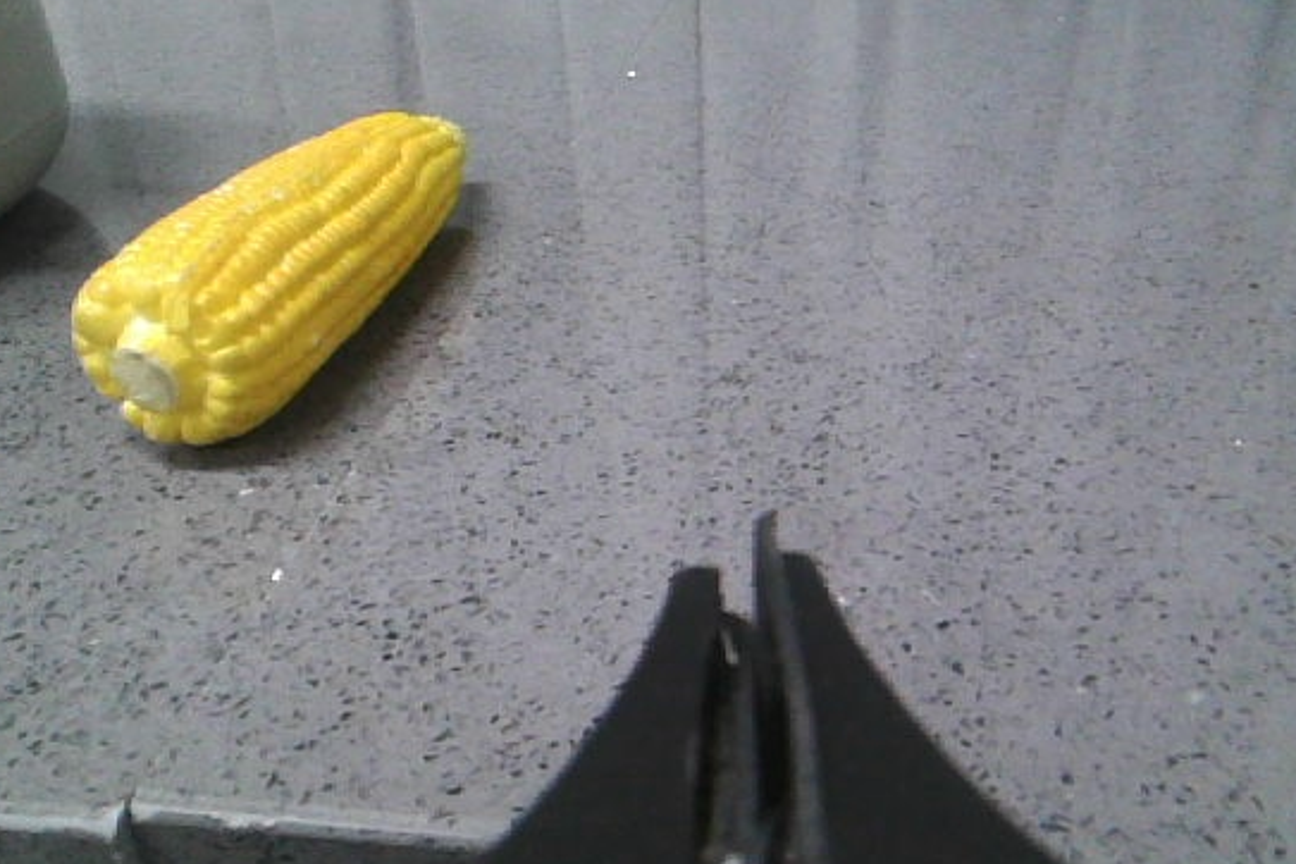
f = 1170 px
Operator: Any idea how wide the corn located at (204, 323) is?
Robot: ~50 millimeters
